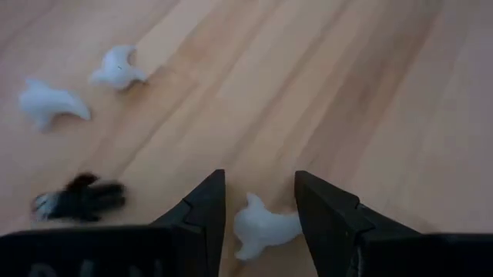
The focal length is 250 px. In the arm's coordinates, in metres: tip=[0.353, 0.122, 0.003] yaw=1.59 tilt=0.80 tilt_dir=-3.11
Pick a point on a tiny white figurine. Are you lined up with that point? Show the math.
Tiny white figurine: at (264, 228)
Going straight down, the gripper lands at: (270, 186)
Gap right in the image ~ -0.003 m
Gap up in the image ~ -0.018 m
Image right, in the arm's axes = (cos(yaw), sin(yaw)) = (cos(1.59), sin(1.59)) = (-0.019, 1.000)
Image up, in the arm's axes = (-sin(yaw), cos(yaw)) = (-1.000, -0.019)
Move = gap right * image right + gap up * image up = -0.003 * (-0.019, 1.000) + (-0.018) * (-1.000, -0.019) = (0.018, -0.003) m
New position = tip + move = (0.353, 0.122) + (0.018, -0.003) = (0.371, 0.119) m
Length of the move = sqrt(0.018**2 + (-0.003)**2) = 0.018 m
Lined up (within 0.02 m)? 0.018 < 0.02, so yes
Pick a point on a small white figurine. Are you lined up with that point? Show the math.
Small white figurine: at (45, 102)
Going straight down, the gripper lands at: (270, 186)
Gap right in the image ~ -0.108 m
Gap up in the image ~ 0.039 m
Image right, in the arm's axes = (cos(yaw), sin(yaw)) = (cos(1.59), sin(1.59)) = (-0.019, 1.000)
Image up, in the arm's axes = (-sin(yaw), cos(yaw)) = (-1.000, -0.019)
Move = gap right * image right + gap up * image up = -0.108 * (-0.019, 1.000) + 0.039 * (-1.000, -0.019) = (-0.037, -0.109) m
New position = tip + move = (0.353, 0.122) + (-0.037, -0.109) = (0.316, 0.013) m
Length of the move = sqrt((-0.037)**2 + (-0.109)**2) = 0.115 m
Lined up (within 0.02 m)? 0.115 >= 0.02, so no
